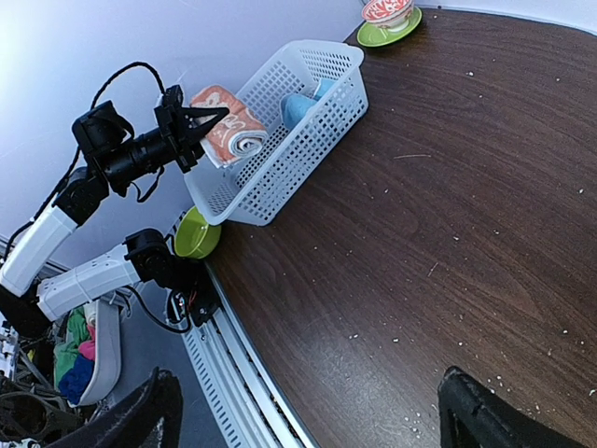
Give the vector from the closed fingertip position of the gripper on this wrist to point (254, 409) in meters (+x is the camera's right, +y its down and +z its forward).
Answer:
(-0.070, 0.204, 0.291)

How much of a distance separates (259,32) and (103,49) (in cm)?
34.0

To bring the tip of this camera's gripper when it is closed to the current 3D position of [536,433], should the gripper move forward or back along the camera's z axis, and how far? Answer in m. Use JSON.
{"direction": "back", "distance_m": 0.045}

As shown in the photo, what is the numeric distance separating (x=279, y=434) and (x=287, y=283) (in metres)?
0.213

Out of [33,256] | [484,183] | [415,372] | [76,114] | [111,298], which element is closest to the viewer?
[415,372]

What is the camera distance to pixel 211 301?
1.717 feet

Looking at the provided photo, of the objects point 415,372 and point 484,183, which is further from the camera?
point 484,183

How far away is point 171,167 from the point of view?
676 millimetres

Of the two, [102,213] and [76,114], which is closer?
[76,114]

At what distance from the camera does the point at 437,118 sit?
0.410 meters

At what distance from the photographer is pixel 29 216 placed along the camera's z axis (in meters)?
0.521

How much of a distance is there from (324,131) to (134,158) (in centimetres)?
28.0

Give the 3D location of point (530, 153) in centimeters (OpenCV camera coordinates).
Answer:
(27.1, -8.2, 30.4)

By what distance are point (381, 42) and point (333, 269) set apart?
45.1 cm

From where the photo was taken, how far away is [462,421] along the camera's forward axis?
74 mm

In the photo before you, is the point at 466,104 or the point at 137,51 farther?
the point at 137,51

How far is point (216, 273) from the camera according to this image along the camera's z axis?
562mm

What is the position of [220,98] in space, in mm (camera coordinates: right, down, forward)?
(-123, -184, 436)

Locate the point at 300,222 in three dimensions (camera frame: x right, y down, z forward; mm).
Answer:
(-4, 1, 485)

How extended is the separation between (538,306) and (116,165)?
54.4cm

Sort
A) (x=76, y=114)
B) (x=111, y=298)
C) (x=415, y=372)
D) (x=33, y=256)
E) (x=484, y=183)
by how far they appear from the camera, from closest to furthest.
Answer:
(x=415, y=372) → (x=484, y=183) → (x=33, y=256) → (x=76, y=114) → (x=111, y=298)

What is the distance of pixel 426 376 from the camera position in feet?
0.923

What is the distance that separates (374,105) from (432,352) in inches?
15.47

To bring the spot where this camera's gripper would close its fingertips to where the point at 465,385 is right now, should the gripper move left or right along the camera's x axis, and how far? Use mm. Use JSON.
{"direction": "right", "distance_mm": 45}

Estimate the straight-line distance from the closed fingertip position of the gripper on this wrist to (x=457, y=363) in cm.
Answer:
24.9

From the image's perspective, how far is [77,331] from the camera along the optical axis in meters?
0.649

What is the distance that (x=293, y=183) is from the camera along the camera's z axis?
49.2 cm
